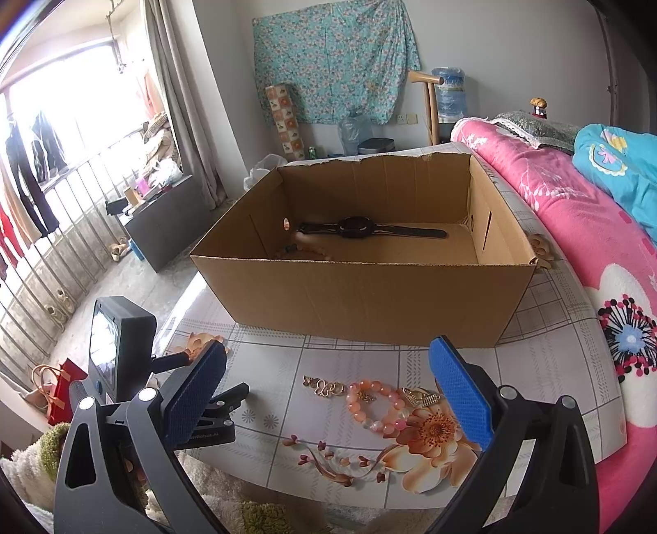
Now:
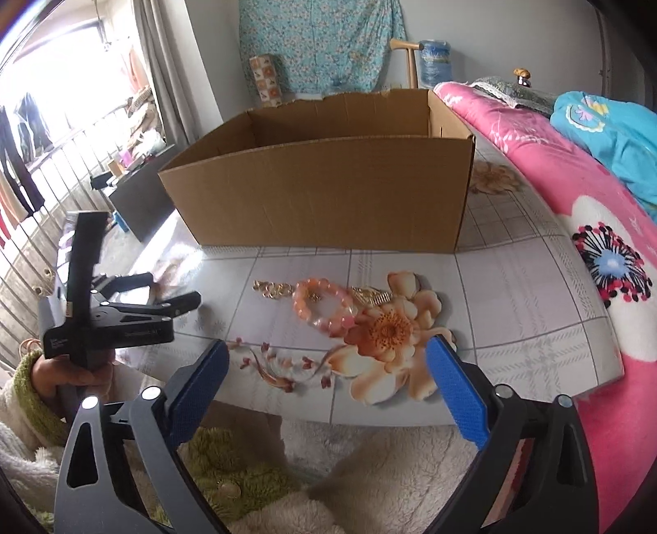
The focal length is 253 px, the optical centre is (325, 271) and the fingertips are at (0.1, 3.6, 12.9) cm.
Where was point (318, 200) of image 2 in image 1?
[372, 309]
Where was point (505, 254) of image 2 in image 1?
[539, 345]
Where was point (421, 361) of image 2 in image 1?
[462, 455]
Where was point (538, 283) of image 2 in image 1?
[565, 373]
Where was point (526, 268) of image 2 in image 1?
[556, 359]
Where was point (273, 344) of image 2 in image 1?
[329, 443]
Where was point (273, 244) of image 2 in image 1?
[319, 335]
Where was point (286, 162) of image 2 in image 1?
[341, 277]
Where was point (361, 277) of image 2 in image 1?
[410, 376]
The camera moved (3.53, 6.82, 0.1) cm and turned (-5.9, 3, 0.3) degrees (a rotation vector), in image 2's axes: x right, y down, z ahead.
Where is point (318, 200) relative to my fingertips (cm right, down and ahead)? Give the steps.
Same point in image 1: (372, 309)
Lens distortion: small
With the camera's turn undone = (372, 309) rotated by (5.9, -3, -0.3) degrees = (358, 282)
Disparity in y = 282 - 200 = 82 px
Pixels from centre = 282 - 271 = 11 px
Depth = (focal length * move down - pixels from centre * move ahead) / disparity = (253 * 6.82 - 11 * 0.1) / 82 = (1725.46 - 1.1) / 82 = 1724.36 / 82 = 21.0 cm
Right of the camera: about -0.6 cm
Down from the camera: about -6.1 cm
Offset = (right, down, depth) - fingertips = (-0.6, -6.1, 21.0) - (0.1, 3.6, 12.9) = (-0.7, -9.7, 8.1) cm
Is that point where the fingertips would close? no
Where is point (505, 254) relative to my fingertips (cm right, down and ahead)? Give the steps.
Same point in image 1: (539, 345)
Lens distortion: too large to triangulate
Depth: about 19.0 cm
Right of the camera: about 16.6 cm
Down from the camera: about -1.6 cm
Offset = (right, down, depth) - fingertips = (16.6, -1.6, 19.0) - (0.1, 3.6, 12.9) = (16.5, -5.2, 6.1) cm
Is that point where the fingertips would close? no
